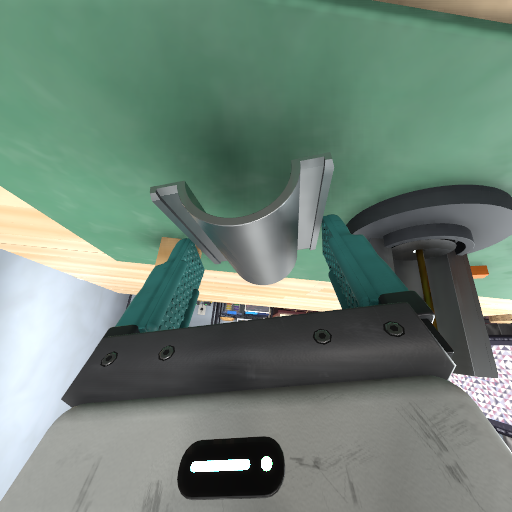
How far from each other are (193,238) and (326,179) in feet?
0.28

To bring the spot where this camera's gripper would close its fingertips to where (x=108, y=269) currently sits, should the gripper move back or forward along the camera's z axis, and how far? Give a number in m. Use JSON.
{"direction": "forward", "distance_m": 0.309}

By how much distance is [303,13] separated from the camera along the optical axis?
0.242 ft

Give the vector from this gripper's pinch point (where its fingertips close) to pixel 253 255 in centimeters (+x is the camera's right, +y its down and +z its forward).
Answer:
(-0.3, 0.7, -3.3)

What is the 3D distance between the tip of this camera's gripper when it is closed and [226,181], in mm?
50

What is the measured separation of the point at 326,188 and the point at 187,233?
0.273ft

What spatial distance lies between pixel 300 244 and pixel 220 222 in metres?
0.10

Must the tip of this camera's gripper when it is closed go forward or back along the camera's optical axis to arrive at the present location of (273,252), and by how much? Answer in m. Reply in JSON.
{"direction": "back", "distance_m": 0.029}

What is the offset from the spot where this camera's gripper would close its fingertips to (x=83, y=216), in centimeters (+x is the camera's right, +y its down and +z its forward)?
(-17.4, -3.2, 7.1)

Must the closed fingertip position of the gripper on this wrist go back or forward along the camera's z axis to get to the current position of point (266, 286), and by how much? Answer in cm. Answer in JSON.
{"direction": "forward", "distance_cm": 34.5}

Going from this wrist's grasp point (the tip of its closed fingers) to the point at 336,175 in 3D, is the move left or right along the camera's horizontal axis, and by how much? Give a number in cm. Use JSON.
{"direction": "right", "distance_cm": 4.9}

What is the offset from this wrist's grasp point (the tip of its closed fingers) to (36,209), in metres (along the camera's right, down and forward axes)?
(-0.233, -0.042, 0.084)

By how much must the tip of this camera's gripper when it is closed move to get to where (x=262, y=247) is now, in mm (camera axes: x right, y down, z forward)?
(1, 3, -40)

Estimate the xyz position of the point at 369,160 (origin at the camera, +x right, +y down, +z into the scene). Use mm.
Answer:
(65, -55, 130)

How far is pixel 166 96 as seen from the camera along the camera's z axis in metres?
0.10

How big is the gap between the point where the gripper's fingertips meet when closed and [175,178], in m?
0.07

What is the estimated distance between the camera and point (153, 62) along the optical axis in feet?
0.30

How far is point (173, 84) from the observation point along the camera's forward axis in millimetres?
98

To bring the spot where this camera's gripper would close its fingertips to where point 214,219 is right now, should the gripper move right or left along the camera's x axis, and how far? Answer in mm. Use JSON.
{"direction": "left", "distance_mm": 19}

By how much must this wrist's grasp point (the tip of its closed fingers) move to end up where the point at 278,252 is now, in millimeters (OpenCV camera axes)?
(11, 5, -25)
